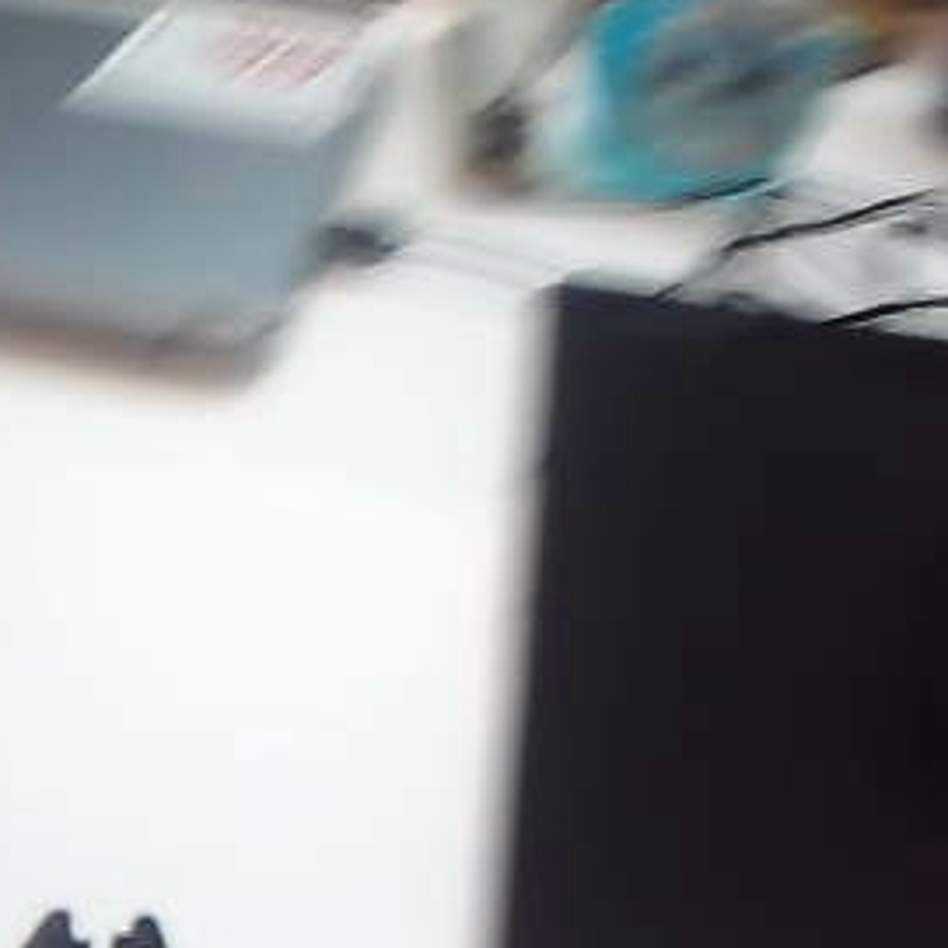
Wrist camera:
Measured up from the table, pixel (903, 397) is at 0.0 centimetres.
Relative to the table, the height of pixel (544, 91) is 3.3 centimetres.
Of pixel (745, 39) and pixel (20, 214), pixel (745, 39) is higher.
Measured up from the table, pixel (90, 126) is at 2.2 centimetres.
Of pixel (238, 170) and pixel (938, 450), pixel (938, 450) is lower.
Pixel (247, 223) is 2.3 centimetres above the table.
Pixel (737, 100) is 4.0 centimetres above the table.
